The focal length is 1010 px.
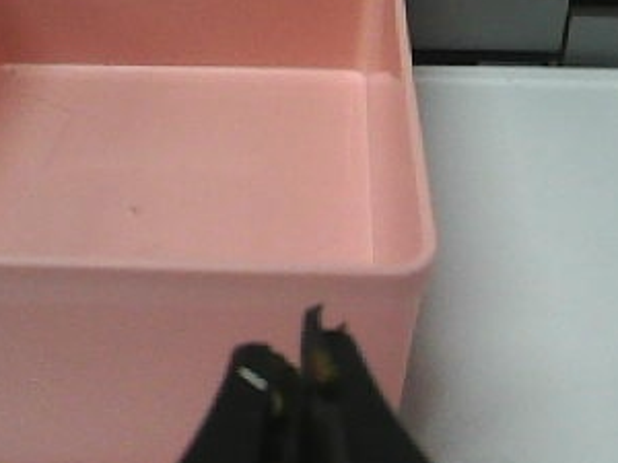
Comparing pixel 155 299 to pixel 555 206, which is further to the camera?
pixel 555 206

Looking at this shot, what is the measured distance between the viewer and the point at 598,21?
0.59m

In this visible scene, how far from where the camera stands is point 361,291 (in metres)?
0.28

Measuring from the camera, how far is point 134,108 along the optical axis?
54.6 cm

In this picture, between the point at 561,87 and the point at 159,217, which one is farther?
the point at 561,87

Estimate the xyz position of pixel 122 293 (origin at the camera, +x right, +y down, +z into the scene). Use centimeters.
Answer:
(-5.3, 1.7, 28.7)

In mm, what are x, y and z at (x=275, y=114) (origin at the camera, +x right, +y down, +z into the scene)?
(-18, -63, 542)

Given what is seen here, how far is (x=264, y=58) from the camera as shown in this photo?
577 millimetres

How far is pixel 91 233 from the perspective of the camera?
1.494 feet

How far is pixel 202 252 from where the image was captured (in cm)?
44.6

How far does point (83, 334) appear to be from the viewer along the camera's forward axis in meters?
0.30

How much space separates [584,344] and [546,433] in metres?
0.05

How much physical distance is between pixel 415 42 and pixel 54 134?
222 millimetres

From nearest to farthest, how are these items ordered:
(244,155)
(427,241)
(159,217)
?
(427,241)
(159,217)
(244,155)

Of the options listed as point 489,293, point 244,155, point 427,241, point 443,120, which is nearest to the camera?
point 427,241

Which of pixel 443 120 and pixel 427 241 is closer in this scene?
pixel 427 241

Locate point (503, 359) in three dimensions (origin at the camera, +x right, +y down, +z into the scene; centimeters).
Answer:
(7.5, 4.9, 40.0)

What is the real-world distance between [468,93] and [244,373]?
19.05 inches

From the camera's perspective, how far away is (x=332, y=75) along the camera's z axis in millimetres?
579

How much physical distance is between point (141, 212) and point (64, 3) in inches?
6.37

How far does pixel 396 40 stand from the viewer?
1.346 ft

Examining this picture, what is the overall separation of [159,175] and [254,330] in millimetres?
214

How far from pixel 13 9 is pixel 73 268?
32.8cm
